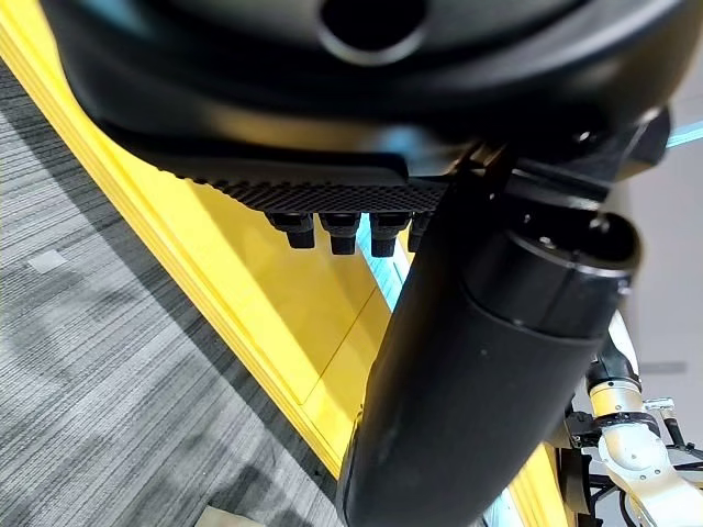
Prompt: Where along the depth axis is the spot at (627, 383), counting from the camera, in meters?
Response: It's roughly 0.372 m from the lens.

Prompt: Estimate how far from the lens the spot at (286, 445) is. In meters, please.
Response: The camera is 0.769 m from the spot at (286, 445).

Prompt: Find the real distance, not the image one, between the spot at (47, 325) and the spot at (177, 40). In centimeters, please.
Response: Straight line: 63.3 cm.

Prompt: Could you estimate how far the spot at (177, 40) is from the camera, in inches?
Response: 1.5 in, roughly.

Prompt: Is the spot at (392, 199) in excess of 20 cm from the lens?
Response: No

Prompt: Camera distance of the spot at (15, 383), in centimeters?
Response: It's roughly 44.2 cm from the lens.

